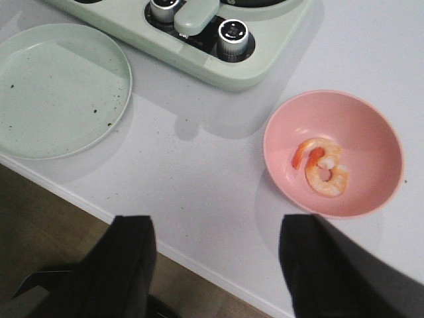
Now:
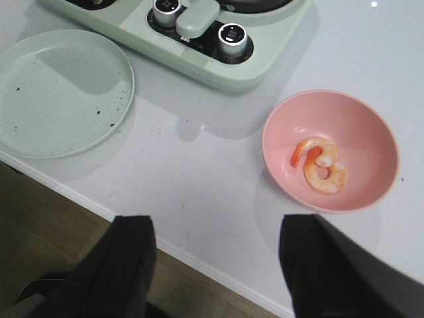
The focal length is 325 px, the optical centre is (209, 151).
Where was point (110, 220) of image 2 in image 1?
[109, 223]
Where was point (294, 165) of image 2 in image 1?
[295, 167]
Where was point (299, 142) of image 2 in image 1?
[301, 143]
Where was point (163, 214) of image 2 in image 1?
[162, 217]
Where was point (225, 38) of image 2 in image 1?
[225, 34]
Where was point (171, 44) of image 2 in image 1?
[170, 41]
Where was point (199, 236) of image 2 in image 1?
[198, 239]
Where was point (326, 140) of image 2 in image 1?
[328, 141]
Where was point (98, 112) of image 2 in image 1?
[95, 111]
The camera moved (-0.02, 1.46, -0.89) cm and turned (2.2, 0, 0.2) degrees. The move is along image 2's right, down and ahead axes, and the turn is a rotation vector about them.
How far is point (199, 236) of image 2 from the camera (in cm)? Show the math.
Match in image 1: (198, 239)
Lens distortion: small
With the camera's turn undone = (198, 239) rotated by (-2.2, 0, -0.2) degrees = (198, 253)
Shift in y = 253 - 236 = 17 px
Pixels from centre = 253 - 151 = 102 px
Depth = (focal length × move down - pixels from centre × move ahead) / shift = (325 × 1.46 - 102 × (-0.89)) / 17 = (474.5 - (-90.78)) / 17 = 565.28 / 17 = 33.3 cm
